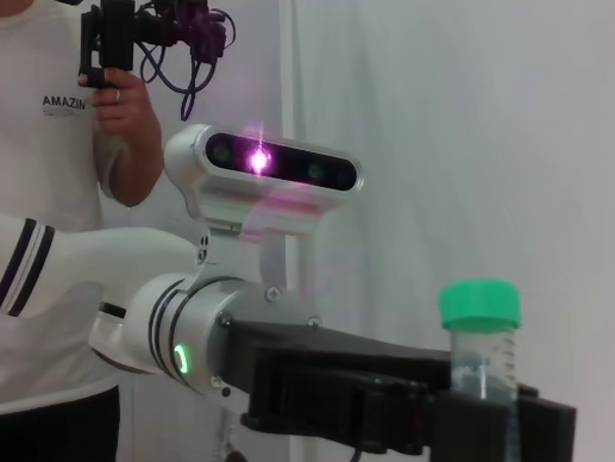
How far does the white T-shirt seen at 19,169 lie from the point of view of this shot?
94.8 cm
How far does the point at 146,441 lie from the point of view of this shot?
176.1 cm
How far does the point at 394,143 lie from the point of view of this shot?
112.8 cm
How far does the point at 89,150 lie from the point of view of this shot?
102.0 cm
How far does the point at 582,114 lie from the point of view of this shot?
70.7 cm
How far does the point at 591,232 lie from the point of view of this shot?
69.9 cm
